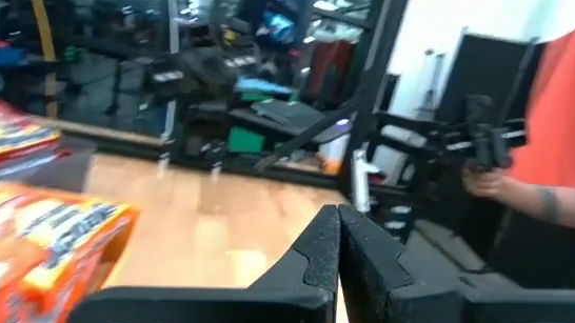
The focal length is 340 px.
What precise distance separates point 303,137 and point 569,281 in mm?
2268

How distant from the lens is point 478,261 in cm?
264.4

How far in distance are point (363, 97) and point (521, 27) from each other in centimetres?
276.3

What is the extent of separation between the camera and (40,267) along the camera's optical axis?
234 millimetres

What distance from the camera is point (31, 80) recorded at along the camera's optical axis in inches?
77.16

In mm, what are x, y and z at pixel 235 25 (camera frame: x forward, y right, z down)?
(632, -96, -251)

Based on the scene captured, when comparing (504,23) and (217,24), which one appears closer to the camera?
(217,24)

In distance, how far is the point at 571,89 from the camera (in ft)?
6.333

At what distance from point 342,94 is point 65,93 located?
2809 mm

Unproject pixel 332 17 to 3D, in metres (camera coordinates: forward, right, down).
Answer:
(3.632, 0.484, -1.555)

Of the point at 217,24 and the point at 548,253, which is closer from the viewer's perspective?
the point at 217,24

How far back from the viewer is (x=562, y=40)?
2.032 metres

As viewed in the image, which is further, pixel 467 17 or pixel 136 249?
pixel 467 17

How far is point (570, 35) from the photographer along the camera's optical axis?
1964 millimetres

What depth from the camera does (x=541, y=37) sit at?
252.1 cm

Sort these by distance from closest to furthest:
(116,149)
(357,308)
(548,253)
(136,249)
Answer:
(357,308) < (136,249) < (116,149) < (548,253)

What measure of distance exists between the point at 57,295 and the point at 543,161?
254.6 centimetres

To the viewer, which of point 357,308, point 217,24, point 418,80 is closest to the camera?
point 357,308

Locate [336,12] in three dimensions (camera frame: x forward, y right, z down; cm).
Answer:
(368.3, 53.8, -163.6)

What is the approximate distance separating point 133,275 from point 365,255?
0.381m

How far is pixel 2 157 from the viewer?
37.9 centimetres

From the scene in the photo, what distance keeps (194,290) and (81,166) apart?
534 mm

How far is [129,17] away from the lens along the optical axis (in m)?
3.181
